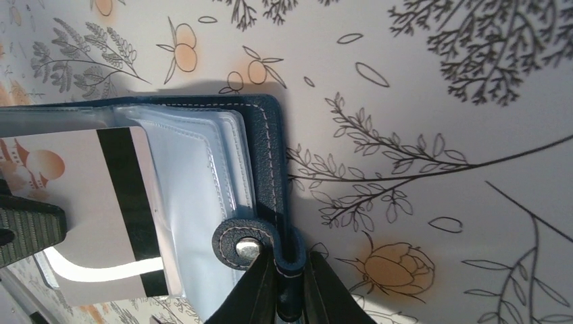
The depth of the spot at pixel 196,268 exceeds that of the spot at pixel 240,297 by 55 mm.
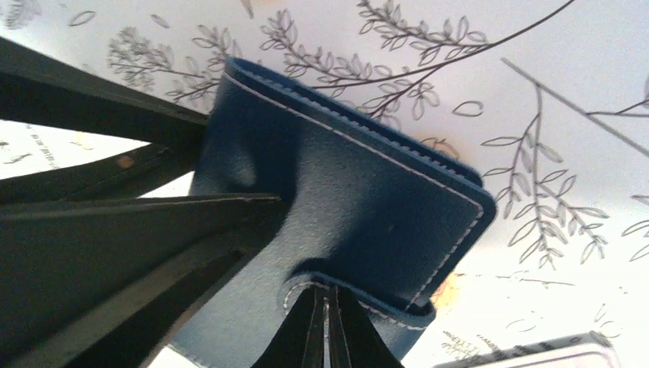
The depth of the spot at pixel 262,236 exceeds that of the spot at pixel 165,284 by 34 mm.
